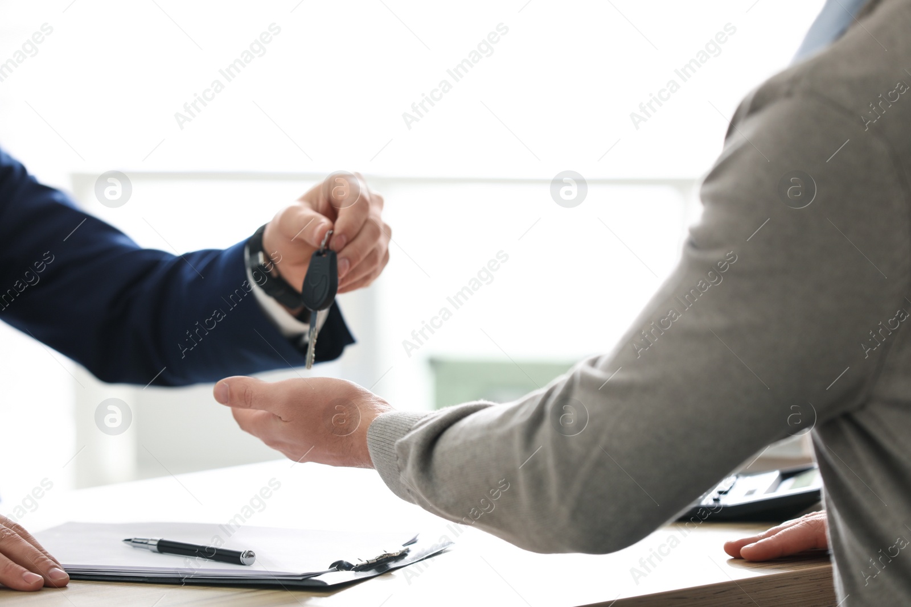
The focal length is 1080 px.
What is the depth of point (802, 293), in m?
0.747
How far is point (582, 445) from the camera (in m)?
0.783
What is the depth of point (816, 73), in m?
0.750
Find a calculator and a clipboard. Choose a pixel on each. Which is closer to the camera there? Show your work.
Calculator: at (760, 497), depth ≈ 108.4 cm
Clipboard: at (268, 544), depth ≈ 98.2 cm
Depths: 98.2 < 108.4
Closer: clipboard
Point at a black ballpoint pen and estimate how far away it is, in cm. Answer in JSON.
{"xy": [193, 550], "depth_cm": 95.7}
